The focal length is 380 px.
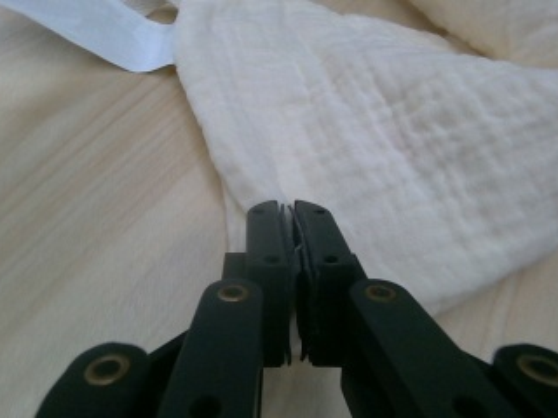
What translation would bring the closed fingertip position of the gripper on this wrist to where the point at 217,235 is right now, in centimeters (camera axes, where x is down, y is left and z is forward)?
(0.1, 2.0, 0.3)

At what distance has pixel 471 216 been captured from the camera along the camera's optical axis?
111 millimetres

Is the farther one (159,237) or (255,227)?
(159,237)

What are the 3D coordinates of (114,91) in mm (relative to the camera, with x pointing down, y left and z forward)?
(-43, 60, 133)

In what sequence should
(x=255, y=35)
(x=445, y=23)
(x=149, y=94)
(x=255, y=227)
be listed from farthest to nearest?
(x=445, y=23)
(x=255, y=35)
(x=149, y=94)
(x=255, y=227)

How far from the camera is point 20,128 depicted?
4.62 inches

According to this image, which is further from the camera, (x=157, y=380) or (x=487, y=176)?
(x=487, y=176)

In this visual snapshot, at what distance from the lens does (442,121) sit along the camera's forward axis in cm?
13.0

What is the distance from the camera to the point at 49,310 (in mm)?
96

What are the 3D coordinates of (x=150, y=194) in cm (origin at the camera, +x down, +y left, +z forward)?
(-0.5, 4.1, 11.8)

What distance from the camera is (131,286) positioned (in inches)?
4.11

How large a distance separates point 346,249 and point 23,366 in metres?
0.084

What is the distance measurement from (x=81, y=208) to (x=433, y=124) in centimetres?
11.7

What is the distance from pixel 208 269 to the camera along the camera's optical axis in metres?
0.112

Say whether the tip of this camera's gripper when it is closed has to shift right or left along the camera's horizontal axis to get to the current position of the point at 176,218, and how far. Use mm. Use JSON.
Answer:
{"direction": "left", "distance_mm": 33}

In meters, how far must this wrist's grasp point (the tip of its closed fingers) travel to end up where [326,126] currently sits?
0.042

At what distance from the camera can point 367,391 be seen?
0.221ft

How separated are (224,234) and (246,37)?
3.56 inches

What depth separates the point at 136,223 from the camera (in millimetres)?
113

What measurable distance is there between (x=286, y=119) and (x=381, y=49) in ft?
0.215

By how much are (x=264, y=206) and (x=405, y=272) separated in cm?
4.0

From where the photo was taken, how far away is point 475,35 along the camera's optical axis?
193mm

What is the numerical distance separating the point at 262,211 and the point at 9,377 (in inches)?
2.95

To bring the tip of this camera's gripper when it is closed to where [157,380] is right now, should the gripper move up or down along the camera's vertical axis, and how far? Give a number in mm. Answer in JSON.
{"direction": "down", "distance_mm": 21}

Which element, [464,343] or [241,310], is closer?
[241,310]

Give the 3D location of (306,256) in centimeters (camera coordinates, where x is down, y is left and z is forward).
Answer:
(1.0, -0.6, 8.3)

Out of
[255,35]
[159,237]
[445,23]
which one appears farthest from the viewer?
[445,23]
